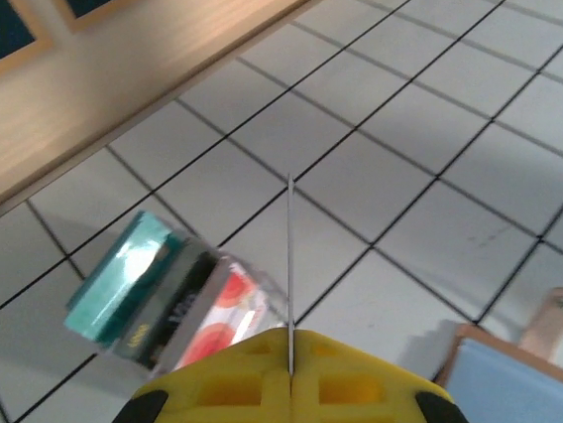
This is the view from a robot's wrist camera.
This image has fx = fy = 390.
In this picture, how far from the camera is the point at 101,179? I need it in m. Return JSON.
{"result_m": 0.416}
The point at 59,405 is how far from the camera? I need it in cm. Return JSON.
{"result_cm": 29.7}
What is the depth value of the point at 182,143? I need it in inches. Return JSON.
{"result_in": 17.0}
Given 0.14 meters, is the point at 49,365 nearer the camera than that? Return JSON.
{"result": false}
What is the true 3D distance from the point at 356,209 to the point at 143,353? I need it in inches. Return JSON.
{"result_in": 8.5}
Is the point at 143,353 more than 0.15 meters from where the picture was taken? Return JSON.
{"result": true}
